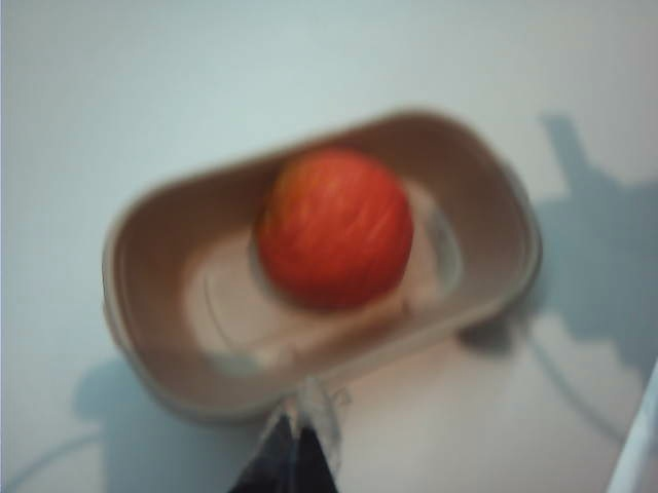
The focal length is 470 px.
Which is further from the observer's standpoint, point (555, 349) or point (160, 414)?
point (555, 349)

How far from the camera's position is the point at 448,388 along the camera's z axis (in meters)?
0.239

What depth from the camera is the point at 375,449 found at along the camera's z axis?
0.228 meters

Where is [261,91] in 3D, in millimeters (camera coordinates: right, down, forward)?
(-46, -93, 280)

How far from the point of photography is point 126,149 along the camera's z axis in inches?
10.29

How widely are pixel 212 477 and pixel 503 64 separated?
29.2 centimetres

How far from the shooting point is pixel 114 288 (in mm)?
190

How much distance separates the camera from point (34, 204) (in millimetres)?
248

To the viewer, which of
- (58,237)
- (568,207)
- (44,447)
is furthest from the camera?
(568,207)

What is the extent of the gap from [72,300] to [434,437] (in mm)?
193

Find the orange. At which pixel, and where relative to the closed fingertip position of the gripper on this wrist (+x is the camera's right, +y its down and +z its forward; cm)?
(335,228), offset (0.8, -4.6, 8.8)

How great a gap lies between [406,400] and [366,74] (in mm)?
193

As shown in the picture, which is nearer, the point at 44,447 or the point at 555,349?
the point at 44,447

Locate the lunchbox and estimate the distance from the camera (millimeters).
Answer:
[135,309], 197 millimeters

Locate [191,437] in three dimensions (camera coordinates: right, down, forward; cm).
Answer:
(-6.9, 9.0, 22.2)

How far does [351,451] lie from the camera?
22.7 cm

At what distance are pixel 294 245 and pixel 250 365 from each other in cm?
7.7

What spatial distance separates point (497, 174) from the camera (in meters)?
0.228

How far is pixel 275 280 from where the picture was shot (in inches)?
8.00
